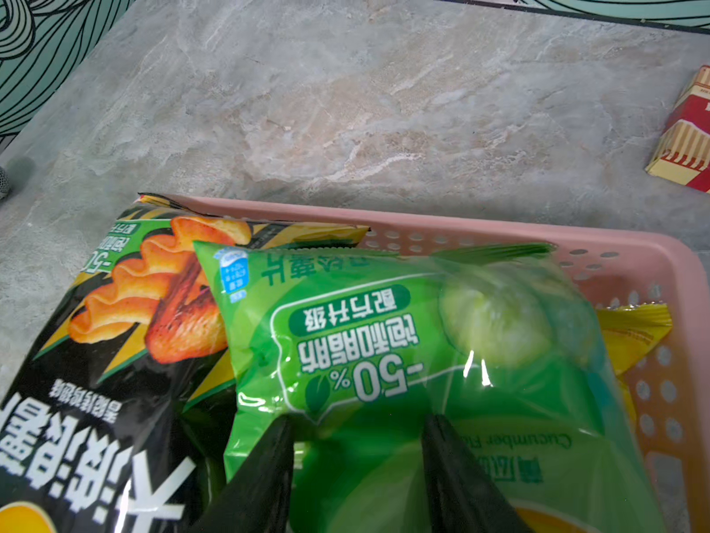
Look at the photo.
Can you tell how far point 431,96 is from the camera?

Roughly 11.4 inches.

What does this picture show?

A gripper is over a green bag of cucumber-flavored chips in a pink plastic basket that also holds other snack bags.

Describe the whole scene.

A pink basket with holes in its sides sits on a gray marble-patterned surface and holds a green chip bag, a black snack bag and something in yellow packaging. Two dark gripper fingers reach in from the bottom of the view over the green bag. A small red and cream box is on the surface at the right, and green panels with dark wavy lines show at the top corners.

